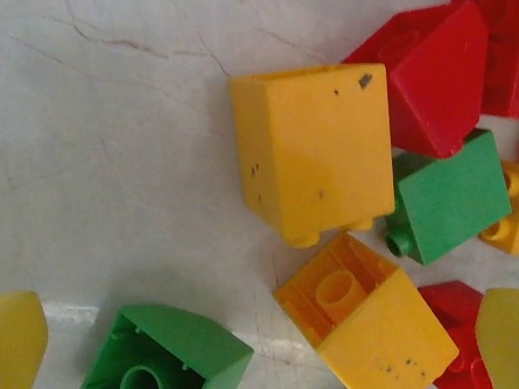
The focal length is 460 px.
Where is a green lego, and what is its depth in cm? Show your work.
Pixel: (454, 197)
Edges: (385, 218), (504, 179)
Apparent span = sqrt((504 - 385)^2 + (218 - 179)^2) = 125 px
Real span ≈ 4.1 cm
Distance from the camera = focal length * real span / apparent span = 460 * 4.1 / 125 = 15.1 cm
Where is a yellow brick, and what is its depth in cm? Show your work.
Pixel: (311, 125)
Edges: (306, 69), (324, 230)
Apparent span = sqrt((324 - 306)^2 + (230 - 69)^2) = 162 px
Real span ≈ 3.9 cm
Distance from the camera = focal length * real span / apparent span = 460 * 3.9 / 162 = 11.1 cm
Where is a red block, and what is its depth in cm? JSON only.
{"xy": [430, 49], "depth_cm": 11.5}
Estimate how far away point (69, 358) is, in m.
0.128
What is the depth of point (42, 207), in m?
0.120
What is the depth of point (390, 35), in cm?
13.4
